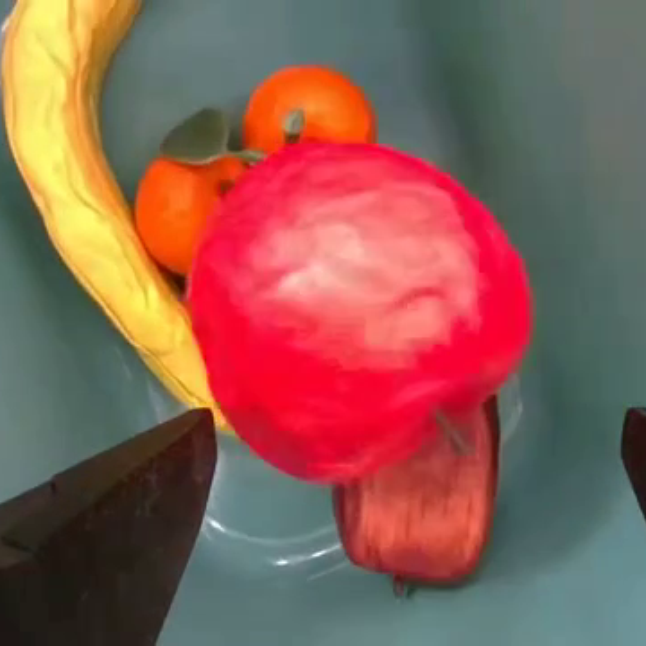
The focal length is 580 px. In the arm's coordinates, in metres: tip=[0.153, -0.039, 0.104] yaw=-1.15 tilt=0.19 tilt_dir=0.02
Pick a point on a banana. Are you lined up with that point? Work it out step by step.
Banana: at (85, 198)
Where the gripper would land: (419, 422)
Error right in the picture ≈ -0.092 m
Error up in the picture ≈ 0.047 m
Picture right, in the arm's axes = (cos(yaw), sin(yaw)) = (cos(-1.15), sin(-1.15)) = (0.408, -0.913)
Picture up, in the arm's axes = (-sin(yaw), cos(yaw)) = (0.913, 0.408)
Move = error right * picture right + error up * picture up = -0.092 * (0.408, -0.913) + 0.047 * (0.913, 0.408) = (0.005, 0.103) m
Goal = tip + move = (0.153, -0.039) + (0.005, 0.103) = (0.158, 0.064) m
Length of the move = sqrt(0.005^2 + 0.103^2) = 0.103 m
Lined up (within 0.02 m)? 0.103 >= 0.02, so no
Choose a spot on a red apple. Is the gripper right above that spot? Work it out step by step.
Red apple: at (356, 307)
Where the gripper would land: (419, 422)
Error right in the picture ≈ -0.012 m
Error up in the picture ≈ 0.023 m
Picture right, in the arm's axes = (cos(yaw), sin(yaw)) = (cos(-1.15), sin(-1.15)) = (0.408, -0.913)
Picture up, in the arm's axes = (-sin(yaw), cos(yaw)) = (0.913, 0.408)
Move = error right * picture right + error up * picture up = -0.012 * (0.408, -0.913) + 0.023 * (0.913, 0.408) = (0.016, 0.020) m
Goal = tip + move = (0.153, -0.039) + (0.016, 0.020) = (0.169, -0.019) m
Length of the move = sqrt(0.016^2 + 0.020^2) = 0.026 m
Lined up (within 0.02 m)? 0.026 >= 0.02, so no
